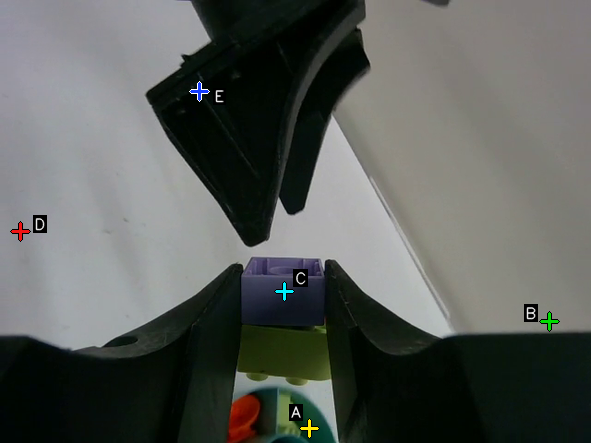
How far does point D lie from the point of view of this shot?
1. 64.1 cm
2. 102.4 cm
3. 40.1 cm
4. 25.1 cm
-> 3. 40.1 cm
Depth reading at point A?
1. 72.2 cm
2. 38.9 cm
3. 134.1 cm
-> 2. 38.9 cm
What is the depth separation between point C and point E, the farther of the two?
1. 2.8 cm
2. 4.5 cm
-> 1. 2.8 cm
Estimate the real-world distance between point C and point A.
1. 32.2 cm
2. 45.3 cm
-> 1. 32.2 cm
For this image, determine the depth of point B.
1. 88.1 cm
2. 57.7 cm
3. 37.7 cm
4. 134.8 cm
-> 2. 57.7 cm
